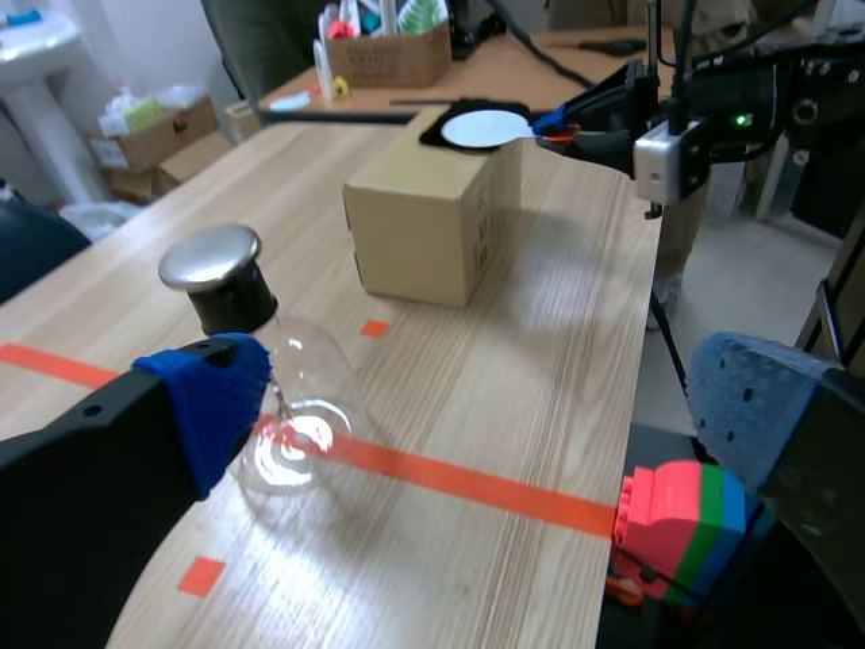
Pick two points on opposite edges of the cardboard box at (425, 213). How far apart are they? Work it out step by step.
Physical span ≈ 12.9 cm
Edge pixels: (392, 295), (451, 150)
Span in pixels = √((451 - 392)² + (295 - 150)²) = 157 px
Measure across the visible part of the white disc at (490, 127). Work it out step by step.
Physical span ≈ 7.1 cm
Edge pixels: (442, 135), (528, 122)
Span in pixels = √((528 - 442)² + (135 - 122)²) = 87 px
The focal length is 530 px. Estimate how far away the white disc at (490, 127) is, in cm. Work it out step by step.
Distance = focal length × physical span / span in pixels = 530 × 7.1 / 87 = 43.3 cm
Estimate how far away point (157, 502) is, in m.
0.08
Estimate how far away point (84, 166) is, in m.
2.04
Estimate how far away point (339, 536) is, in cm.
30.4
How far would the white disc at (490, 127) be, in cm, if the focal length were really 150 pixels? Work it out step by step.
Distance = focal length × physical span / span in pixels = 150 × 7.1 / 87 = 12.2 cm
